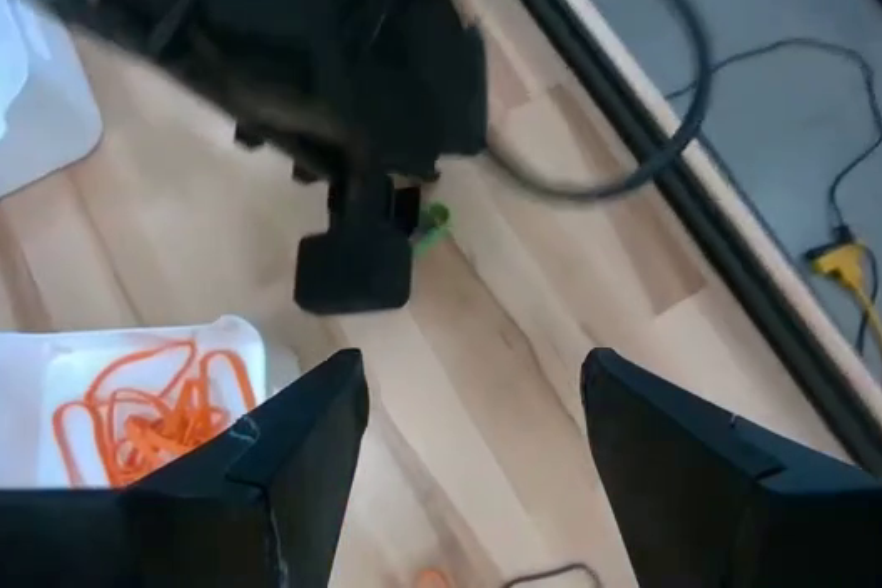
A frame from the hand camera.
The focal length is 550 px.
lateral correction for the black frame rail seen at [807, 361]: right
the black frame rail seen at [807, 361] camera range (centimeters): 32.7
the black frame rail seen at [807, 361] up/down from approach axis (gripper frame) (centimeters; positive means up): -10.3
